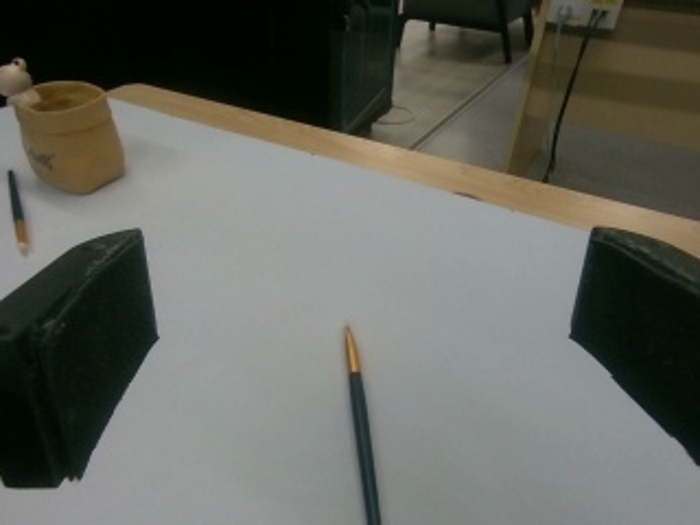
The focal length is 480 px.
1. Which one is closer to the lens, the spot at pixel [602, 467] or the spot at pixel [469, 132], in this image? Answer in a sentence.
The spot at pixel [602, 467] is closest.
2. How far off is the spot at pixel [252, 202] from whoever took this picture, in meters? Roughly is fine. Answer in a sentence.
Its depth is about 0.4 m.
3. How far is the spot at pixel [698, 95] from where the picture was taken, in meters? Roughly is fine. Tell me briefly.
1.3 m.
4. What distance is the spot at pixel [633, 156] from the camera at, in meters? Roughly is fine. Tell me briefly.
2.1 m from the camera.
